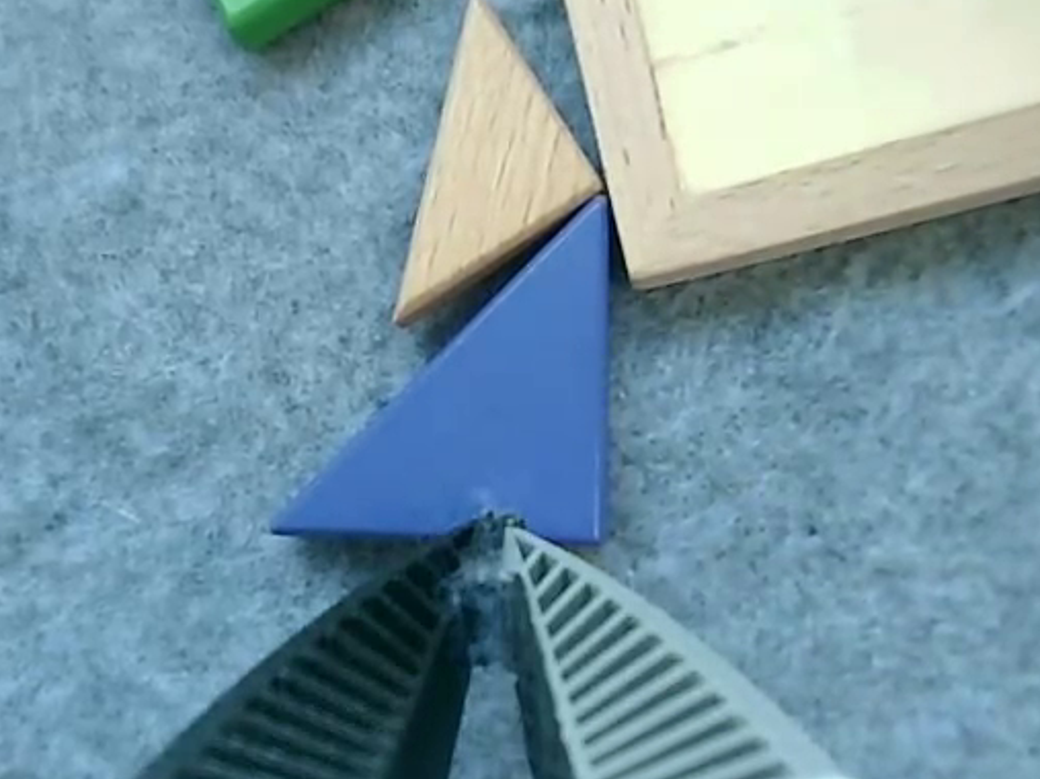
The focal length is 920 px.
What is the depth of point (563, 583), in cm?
10.7
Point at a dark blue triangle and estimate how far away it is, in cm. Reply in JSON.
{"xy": [493, 427], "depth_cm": 12.2}
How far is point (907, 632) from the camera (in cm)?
12.2
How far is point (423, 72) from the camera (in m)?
0.14
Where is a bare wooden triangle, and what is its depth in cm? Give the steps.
Pixel: (493, 169)
Edges: (431, 151), (601, 191)
Size in the image = √((601 − 431)² + (191 − 151)²) = 175 px
Actual size ≈ 2.4 cm
Distance = focal length × actual size / size in the image = 920 × 2.4 / 175 = 12.6 cm
